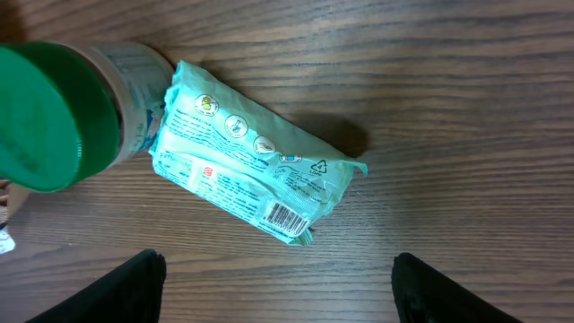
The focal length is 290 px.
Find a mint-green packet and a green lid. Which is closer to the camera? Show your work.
Mint-green packet: pixel (230, 152), depth ≈ 16.6 cm
Green lid: pixel (58, 117), depth ≈ 11.6 cm
Compare the depths: 11.6 < 16.6
Closer to the camera: green lid
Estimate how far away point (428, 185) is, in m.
0.177
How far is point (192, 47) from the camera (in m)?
0.180
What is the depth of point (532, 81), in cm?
14.5
